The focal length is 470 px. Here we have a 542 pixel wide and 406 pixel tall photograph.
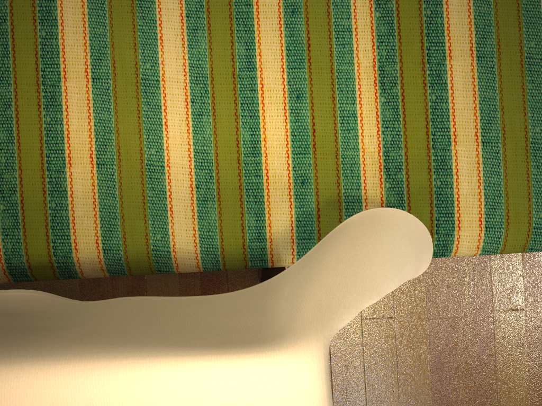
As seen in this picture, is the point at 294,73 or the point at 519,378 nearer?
the point at 294,73

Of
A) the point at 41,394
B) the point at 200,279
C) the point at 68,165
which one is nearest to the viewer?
the point at 41,394

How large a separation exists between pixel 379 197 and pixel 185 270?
16.4 inches

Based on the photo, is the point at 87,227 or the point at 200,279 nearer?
the point at 87,227

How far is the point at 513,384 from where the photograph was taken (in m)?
1.27

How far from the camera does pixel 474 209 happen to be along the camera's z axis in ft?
3.05

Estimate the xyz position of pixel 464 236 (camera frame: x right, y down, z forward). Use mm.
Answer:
(388, 67, 939)

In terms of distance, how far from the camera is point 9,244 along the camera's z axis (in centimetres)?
93

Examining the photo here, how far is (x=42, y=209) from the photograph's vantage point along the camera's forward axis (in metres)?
0.92

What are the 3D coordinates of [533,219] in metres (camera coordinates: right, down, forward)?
(0.52, 0.03, 0.93)

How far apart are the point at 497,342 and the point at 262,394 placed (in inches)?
39.2

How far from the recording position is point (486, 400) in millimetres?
1271

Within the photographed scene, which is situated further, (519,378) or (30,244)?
(519,378)

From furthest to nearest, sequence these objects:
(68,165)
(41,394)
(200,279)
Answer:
(200,279) > (68,165) > (41,394)

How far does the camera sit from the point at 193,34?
0.93 metres

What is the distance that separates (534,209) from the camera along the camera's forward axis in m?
0.93

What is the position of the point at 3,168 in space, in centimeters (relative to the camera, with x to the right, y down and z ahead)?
(-53, -7, 92)

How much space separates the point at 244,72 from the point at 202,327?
53cm

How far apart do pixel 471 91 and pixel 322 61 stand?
0.30 meters

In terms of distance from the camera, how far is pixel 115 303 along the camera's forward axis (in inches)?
29.0

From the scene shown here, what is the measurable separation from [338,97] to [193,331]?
0.55 metres

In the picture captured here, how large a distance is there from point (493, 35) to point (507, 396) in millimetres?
944

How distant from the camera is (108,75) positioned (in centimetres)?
92
